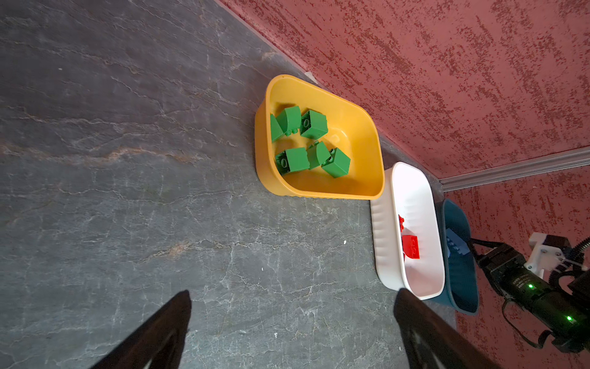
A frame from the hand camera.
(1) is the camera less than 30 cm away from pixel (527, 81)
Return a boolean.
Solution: False
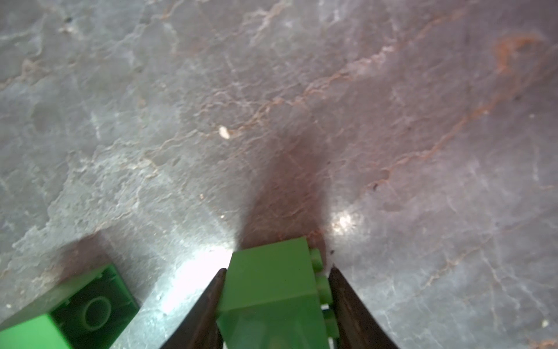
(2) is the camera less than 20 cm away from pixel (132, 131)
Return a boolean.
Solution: True
